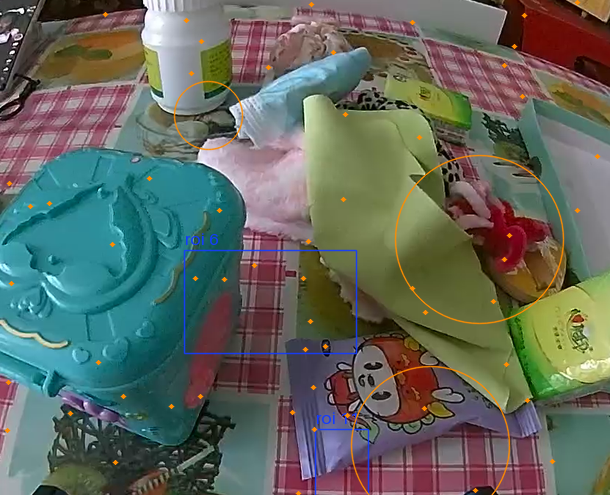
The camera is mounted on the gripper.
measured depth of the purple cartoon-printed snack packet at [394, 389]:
16.6 centimetres
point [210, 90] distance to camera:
29.1 centimetres
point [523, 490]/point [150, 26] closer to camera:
point [523, 490]
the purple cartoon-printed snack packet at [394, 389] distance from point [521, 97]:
33.7 centimetres
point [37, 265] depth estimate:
10.9 centimetres
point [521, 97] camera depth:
37.6 centimetres
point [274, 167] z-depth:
21.6 centimetres
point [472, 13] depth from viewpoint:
47.5 centimetres
